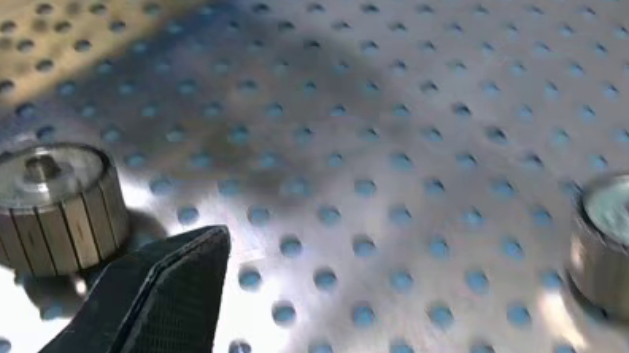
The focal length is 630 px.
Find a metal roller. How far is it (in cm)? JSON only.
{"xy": [46, 201], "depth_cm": 15.1}
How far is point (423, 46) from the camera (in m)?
0.234
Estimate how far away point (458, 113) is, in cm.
21.6
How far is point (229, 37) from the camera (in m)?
0.234
